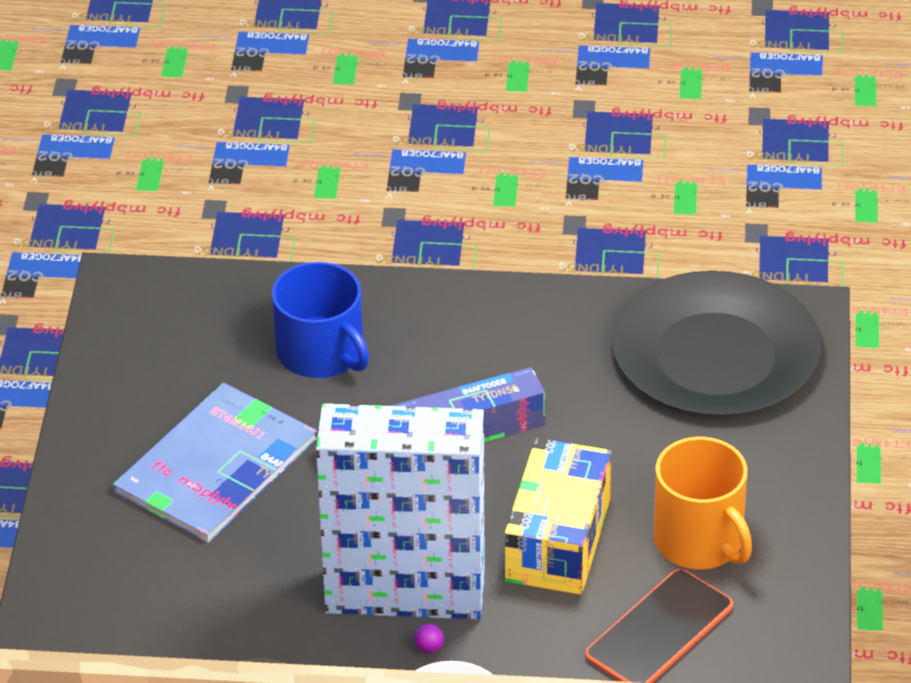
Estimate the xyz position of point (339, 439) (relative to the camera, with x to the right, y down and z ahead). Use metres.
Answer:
(-0.104, 0.088, 3.109)

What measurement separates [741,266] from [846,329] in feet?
3.30

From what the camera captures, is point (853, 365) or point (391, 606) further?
point (853, 365)

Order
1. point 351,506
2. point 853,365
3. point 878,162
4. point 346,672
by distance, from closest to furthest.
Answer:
point 346,672
point 351,506
point 853,365
point 878,162

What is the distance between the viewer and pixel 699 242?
14.971 ft

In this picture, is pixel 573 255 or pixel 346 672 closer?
pixel 346 672

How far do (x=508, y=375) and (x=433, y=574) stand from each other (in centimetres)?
28.6

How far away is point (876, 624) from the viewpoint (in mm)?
4075

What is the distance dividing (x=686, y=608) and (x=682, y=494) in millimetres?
137

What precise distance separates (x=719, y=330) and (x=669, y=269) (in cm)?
100.8

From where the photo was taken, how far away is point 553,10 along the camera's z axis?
4922mm

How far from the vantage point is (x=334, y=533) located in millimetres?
3178

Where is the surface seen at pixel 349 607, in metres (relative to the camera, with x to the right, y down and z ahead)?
(-0.099, 0.249, 3.247)

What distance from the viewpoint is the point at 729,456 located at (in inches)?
129.31

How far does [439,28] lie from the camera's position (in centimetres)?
489.4

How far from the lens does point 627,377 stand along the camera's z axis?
3.45 meters

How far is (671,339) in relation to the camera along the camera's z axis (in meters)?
3.51
